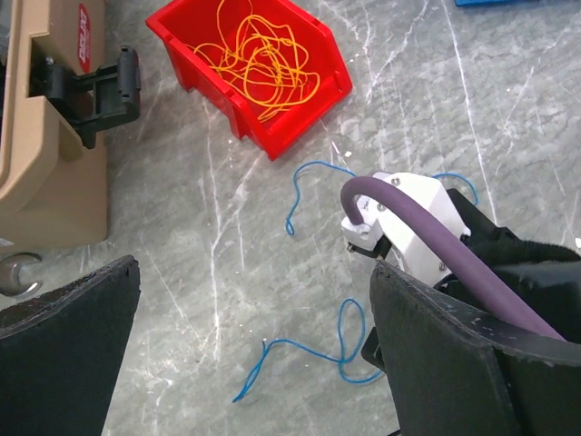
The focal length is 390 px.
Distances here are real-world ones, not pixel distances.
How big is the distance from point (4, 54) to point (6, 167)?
20.9cm

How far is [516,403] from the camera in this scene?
63mm

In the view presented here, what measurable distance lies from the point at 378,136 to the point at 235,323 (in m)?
0.247

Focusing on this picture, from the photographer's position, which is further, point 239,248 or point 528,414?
point 239,248

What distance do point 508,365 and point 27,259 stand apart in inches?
16.93

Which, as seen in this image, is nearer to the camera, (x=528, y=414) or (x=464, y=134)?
(x=528, y=414)

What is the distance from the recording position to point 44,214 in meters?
0.281

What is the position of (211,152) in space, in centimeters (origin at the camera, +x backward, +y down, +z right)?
(-42.1, -7.1, -8.5)

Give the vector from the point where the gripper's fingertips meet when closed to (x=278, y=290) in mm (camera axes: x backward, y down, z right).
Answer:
(-229, 51, 1)

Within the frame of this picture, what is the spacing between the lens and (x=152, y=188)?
40.6 cm

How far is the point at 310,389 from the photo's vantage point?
1.151ft

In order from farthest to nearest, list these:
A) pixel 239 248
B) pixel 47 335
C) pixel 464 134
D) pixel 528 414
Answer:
1. pixel 464 134
2. pixel 239 248
3. pixel 47 335
4. pixel 528 414

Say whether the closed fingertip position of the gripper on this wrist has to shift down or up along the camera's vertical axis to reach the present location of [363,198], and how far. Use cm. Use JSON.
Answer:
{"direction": "up", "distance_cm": 3.0}

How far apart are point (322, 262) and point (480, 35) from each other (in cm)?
33.8

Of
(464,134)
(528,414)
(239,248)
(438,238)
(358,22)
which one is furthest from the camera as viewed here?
(358,22)

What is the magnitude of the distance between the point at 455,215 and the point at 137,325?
292 mm

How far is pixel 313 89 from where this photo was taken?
41.4 centimetres

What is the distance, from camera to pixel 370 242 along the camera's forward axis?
0.236m

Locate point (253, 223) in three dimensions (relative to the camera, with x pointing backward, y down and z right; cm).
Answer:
(-39.7, 0.6, -3.8)

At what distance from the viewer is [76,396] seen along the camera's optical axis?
97mm

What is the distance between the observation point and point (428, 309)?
9.7 cm

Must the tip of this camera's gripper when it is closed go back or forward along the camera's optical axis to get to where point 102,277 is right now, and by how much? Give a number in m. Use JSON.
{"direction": "back", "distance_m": 0.035}

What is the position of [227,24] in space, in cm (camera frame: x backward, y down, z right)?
(-42.6, -21.2, -7.0)

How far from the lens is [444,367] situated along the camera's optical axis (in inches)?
3.42

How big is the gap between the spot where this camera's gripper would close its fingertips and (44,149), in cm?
17.0

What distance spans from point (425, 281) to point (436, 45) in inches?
13.66

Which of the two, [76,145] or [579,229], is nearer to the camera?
[76,145]
